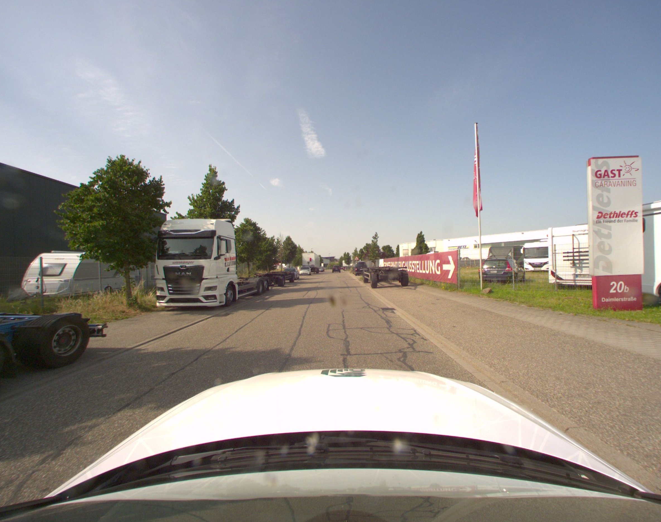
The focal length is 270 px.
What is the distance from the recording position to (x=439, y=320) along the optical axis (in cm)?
710

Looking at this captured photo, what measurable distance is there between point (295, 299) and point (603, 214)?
446 inches

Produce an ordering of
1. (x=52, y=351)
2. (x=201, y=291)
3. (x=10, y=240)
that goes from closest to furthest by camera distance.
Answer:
(x=52, y=351), (x=201, y=291), (x=10, y=240)

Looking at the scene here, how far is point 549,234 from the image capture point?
37.5 feet

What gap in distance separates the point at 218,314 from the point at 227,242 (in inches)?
124

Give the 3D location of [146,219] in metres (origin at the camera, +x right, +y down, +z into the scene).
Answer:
(-7.28, -1.60, 10.97)

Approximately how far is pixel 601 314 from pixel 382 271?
11502mm

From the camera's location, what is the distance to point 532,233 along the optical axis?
61.0 m

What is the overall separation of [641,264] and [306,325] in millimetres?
9389

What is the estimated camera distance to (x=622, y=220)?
22.3 ft

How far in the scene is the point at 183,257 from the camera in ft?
34.4

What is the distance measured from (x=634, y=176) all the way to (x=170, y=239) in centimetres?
1484

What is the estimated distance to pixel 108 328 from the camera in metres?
5.64

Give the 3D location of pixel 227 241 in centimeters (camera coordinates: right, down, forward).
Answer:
(-441, -81, 1172)

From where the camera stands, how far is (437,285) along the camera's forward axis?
1569 centimetres

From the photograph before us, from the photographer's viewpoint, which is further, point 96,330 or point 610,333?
point 96,330

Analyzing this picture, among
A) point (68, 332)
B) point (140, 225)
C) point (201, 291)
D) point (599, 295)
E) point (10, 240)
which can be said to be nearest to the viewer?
point (68, 332)

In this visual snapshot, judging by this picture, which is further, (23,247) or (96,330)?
(23,247)

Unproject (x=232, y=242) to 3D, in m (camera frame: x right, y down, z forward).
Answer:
(-4.36, -0.79, 12.17)

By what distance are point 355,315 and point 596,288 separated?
21.2 feet

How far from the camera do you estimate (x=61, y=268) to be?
556 inches

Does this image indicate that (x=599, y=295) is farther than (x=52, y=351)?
Yes

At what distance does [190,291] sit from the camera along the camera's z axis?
34.5 feet
